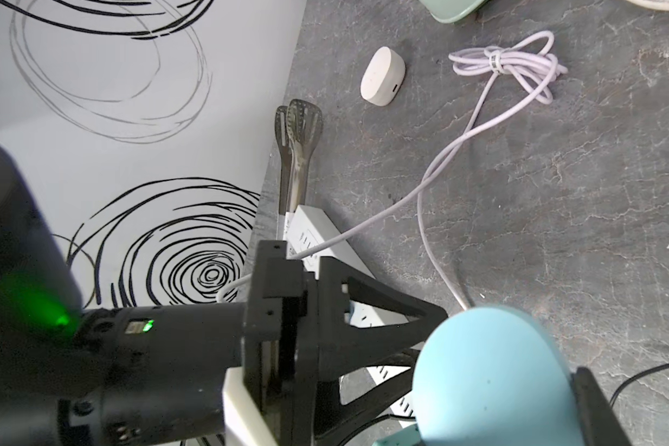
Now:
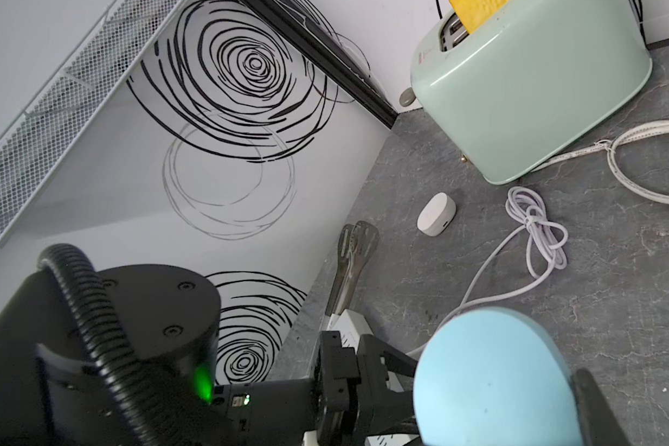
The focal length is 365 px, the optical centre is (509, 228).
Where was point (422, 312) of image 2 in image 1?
[384, 196]
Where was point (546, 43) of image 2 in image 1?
out of view
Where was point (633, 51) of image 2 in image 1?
out of view
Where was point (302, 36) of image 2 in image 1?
out of view
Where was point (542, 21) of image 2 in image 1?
out of view
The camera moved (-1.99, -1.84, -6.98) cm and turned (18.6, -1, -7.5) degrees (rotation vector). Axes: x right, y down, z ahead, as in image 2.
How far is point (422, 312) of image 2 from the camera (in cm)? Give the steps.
Same point in image 1: (384, 196)
Lens distortion: small
Corrected for the turn = (384, 196) rotated by (-18.6, 1, 7.5) degrees = (386, 300)
Parallax in x = 386 - 422 = -36 px
Pixels from centre = 386 - 509 = -123 px
Depth = (focal length * move right - pixels from centre * move ahead) / parallax = (365 * (-1.99) - (-123) * (-6.98)) / (-36) = (-726.35 - 858.54) / (-36) = -1584.89 / (-36) = 44.0 cm
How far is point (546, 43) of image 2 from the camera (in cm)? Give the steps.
Same point in image 1: out of view, so can't triangulate
Depth by eye: about 39.6 cm
